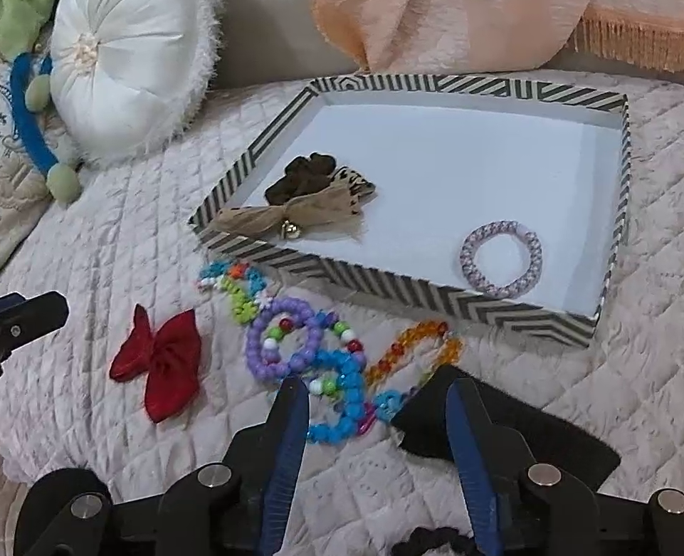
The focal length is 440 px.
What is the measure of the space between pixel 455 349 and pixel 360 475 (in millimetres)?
91

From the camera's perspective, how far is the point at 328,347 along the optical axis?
287 mm

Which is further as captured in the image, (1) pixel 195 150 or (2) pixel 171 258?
(1) pixel 195 150

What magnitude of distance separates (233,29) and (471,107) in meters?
0.412

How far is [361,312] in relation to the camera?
29.4cm

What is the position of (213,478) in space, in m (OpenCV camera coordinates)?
(-0.026, 0.039, 0.078)

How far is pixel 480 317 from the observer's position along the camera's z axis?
0.823ft

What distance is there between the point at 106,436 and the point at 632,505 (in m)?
0.355

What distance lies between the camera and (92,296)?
0.419 m

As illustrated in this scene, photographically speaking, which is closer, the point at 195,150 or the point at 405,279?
the point at 405,279

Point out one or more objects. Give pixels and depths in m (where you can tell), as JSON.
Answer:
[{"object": "black cloth", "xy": [538, 441]}, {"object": "red bow", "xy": [164, 356], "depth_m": 0.302}, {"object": "orange bead strand", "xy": [415, 337]}, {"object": "round white cushion", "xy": [132, 53], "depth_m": 0.491}, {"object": "brown scrunchie", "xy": [298, 180], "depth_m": 0.372}, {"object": "lilac hair ring", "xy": [502, 250]}]

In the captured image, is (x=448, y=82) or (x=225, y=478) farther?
(x=448, y=82)

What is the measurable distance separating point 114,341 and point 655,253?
445 millimetres

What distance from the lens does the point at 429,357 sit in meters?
0.258

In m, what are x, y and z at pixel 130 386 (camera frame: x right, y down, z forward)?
(-0.174, 0.087, 0.323)

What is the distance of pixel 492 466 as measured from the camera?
0.081 meters

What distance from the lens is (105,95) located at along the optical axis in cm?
53.1

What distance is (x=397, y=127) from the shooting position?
16.00 inches
